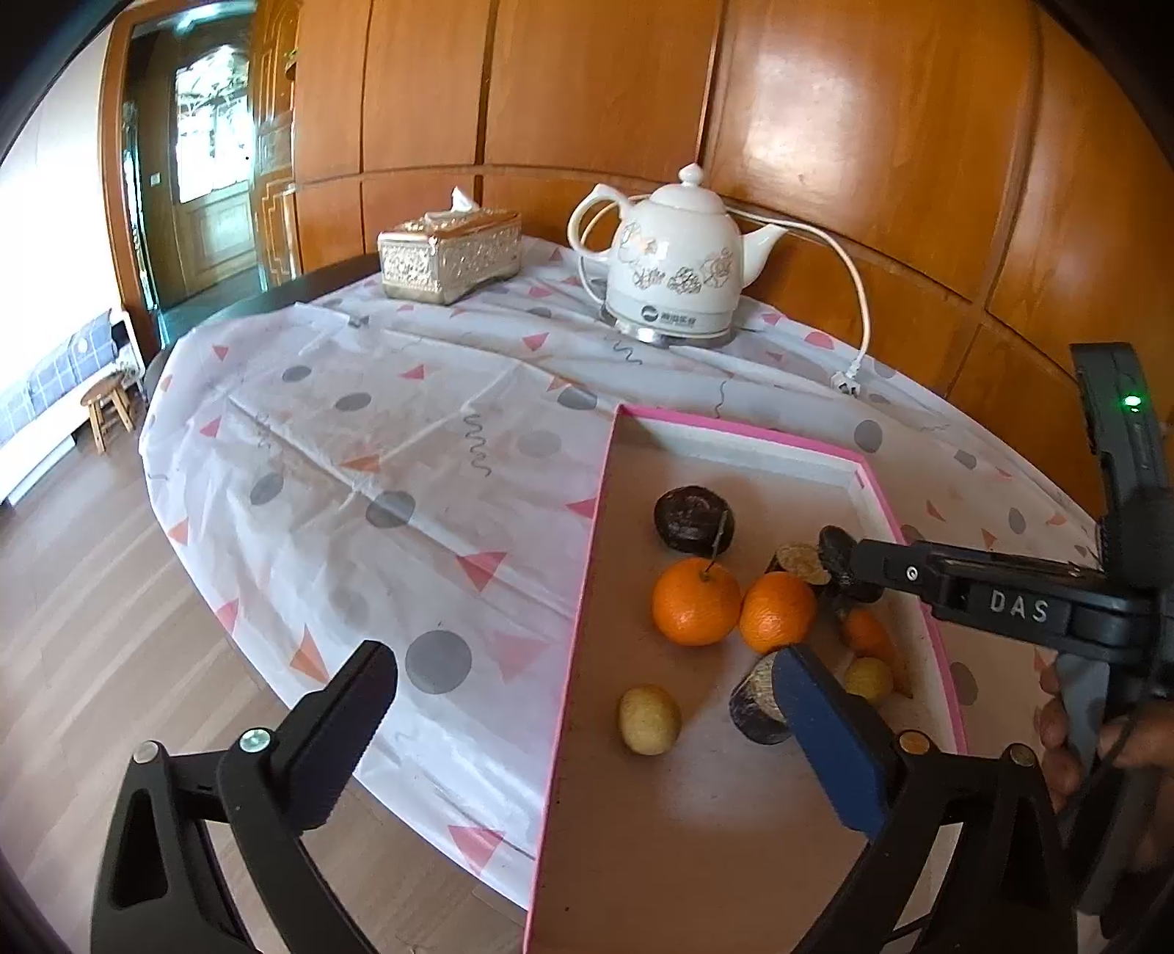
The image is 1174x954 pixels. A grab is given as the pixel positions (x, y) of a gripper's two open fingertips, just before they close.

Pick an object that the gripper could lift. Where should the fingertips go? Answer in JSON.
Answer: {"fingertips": [[593, 694], [694, 757]]}

